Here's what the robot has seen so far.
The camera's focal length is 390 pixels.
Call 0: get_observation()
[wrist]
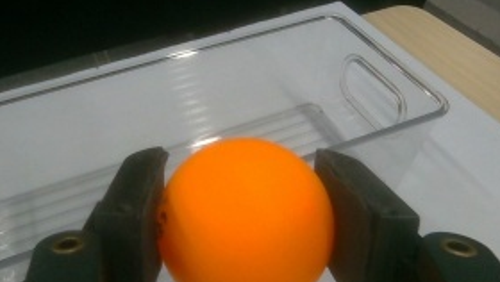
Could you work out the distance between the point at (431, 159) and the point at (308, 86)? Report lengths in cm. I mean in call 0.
9.4 cm
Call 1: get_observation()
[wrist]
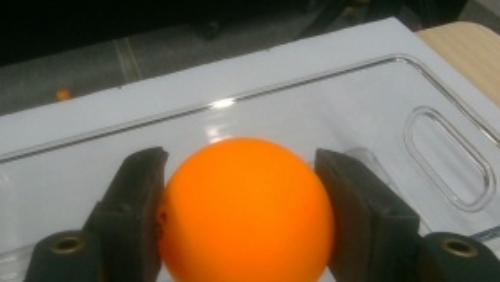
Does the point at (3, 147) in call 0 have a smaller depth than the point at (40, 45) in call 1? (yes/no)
yes
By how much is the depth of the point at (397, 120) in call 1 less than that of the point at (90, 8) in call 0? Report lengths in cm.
90.3 cm
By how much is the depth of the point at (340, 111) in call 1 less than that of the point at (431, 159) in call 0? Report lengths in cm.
3.7 cm
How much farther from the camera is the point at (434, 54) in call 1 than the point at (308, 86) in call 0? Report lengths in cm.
4.7 cm
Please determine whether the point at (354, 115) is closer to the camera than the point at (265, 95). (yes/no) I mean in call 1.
no
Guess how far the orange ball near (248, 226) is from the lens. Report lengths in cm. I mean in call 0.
6.8 cm
